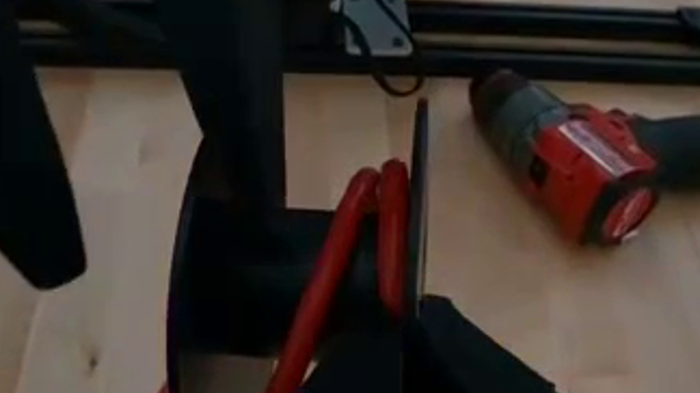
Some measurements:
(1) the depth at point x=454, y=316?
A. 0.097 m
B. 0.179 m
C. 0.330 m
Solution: A
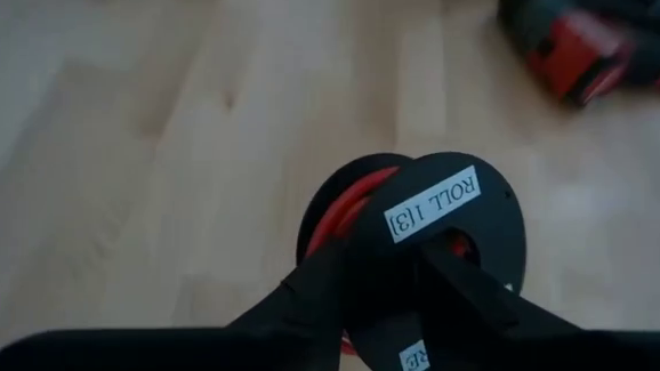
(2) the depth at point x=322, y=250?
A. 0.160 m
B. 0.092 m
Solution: B
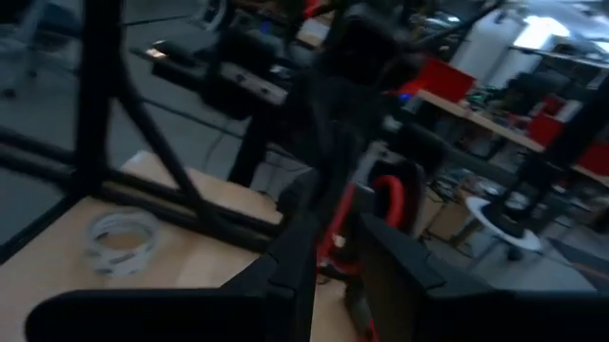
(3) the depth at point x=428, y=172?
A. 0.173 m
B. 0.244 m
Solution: B
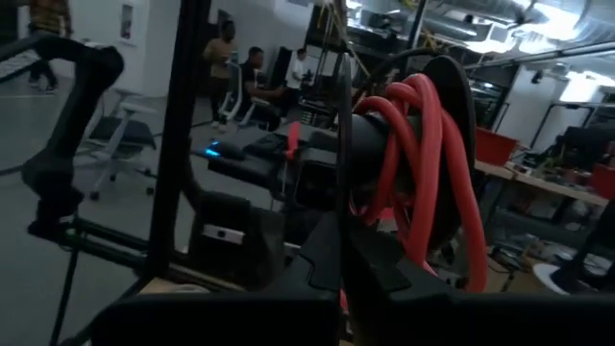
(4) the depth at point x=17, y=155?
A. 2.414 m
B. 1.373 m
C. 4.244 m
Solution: A
